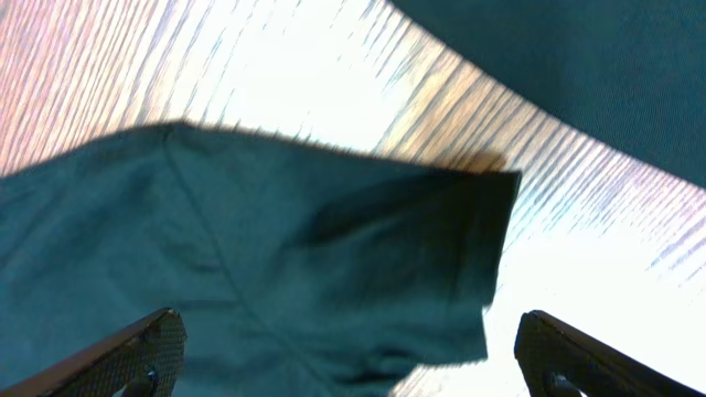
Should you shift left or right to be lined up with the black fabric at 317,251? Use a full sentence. Measured against the claw, the black fabric at 317,251 lies left.
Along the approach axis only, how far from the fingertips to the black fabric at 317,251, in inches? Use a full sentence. Depth-wise, along the approach, the black fabric at 317,251 lies in front of the fingers by 4.0 inches.
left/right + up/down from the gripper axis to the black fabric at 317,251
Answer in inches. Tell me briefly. Move the gripper 0.8 inches left and 1.7 inches down.
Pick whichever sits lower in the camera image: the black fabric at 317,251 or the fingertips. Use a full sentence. The fingertips are lower in the camera image.
